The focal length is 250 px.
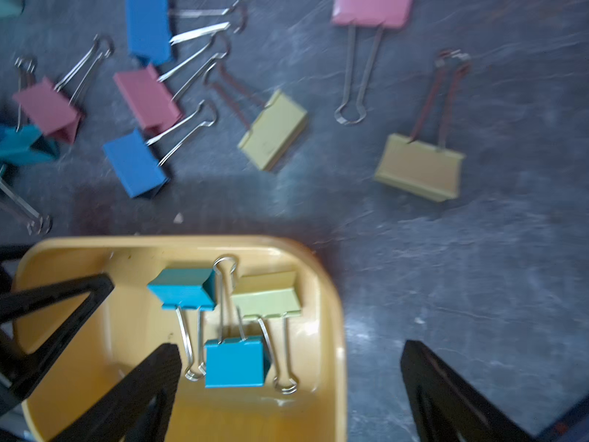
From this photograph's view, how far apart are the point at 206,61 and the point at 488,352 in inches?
12.34

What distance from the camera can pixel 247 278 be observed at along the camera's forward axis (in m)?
0.212

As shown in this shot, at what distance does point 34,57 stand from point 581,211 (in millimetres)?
485

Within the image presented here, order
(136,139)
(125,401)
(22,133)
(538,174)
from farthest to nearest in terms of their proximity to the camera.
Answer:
(22,133), (136,139), (538,174), (125,401)

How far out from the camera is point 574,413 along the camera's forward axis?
0.603 ft

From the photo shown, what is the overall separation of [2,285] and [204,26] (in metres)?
0.262

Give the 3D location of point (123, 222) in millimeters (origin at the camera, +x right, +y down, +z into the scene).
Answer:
(-168, 2, 237)

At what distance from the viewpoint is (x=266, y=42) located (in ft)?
0.659

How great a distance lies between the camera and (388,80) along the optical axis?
188mm

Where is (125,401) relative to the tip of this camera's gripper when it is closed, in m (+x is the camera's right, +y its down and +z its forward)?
(-0.043, -0.004, -0.030)

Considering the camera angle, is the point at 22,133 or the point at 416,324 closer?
the point at 416,324

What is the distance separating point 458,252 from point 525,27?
149mm

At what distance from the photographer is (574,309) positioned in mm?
180

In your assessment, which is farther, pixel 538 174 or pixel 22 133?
pixel 22 133

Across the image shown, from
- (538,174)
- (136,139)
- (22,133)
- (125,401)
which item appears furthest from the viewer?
(22,133)

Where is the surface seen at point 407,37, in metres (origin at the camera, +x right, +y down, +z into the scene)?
(0.083, -0.126, 0.183)

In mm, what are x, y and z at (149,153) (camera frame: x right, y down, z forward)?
(-128, -55, 213)

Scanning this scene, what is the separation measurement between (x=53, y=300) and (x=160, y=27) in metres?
0.211

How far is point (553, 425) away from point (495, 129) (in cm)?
20.5

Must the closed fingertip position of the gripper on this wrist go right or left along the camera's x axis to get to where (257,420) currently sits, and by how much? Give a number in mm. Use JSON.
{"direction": "left", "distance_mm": 30}

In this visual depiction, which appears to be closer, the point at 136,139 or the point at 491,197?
the point at 491,197

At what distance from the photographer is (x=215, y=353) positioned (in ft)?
0.680

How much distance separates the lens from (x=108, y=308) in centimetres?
24.4

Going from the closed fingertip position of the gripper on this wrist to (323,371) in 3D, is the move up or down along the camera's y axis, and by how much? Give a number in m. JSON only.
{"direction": "down", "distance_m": 0.068}

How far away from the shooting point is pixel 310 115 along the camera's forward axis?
200 millimetres

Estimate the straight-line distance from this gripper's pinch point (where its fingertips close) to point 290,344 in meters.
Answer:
0.131

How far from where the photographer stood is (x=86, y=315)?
184 mm
